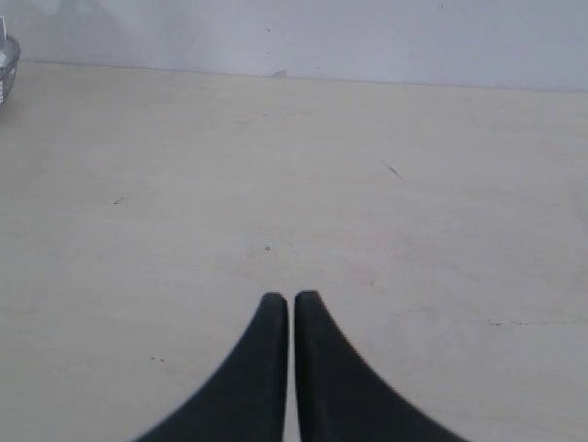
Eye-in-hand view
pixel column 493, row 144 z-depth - 0.514m
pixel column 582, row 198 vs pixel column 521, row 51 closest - Pixel column 582, row 198
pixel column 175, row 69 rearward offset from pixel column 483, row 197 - 0.282m
